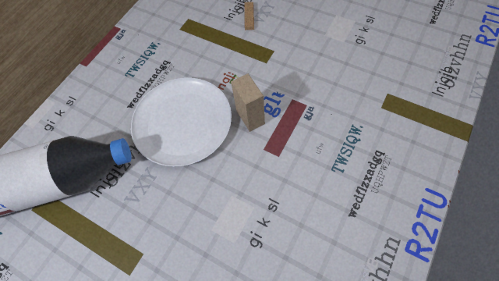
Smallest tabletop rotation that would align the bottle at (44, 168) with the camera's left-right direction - 16 degrees
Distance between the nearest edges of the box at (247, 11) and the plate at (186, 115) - 117mm
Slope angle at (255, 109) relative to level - 90 degrees
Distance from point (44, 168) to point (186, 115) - 177mm
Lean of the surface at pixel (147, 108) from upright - 65 degrees
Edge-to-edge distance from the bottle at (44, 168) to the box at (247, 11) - 250mm
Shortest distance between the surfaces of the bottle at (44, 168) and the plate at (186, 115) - 11mm
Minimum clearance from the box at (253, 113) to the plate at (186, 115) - 7mm
